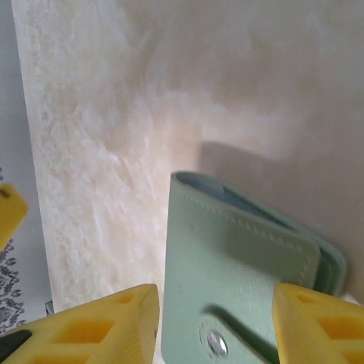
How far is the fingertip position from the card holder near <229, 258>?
roughly 1.5 cm

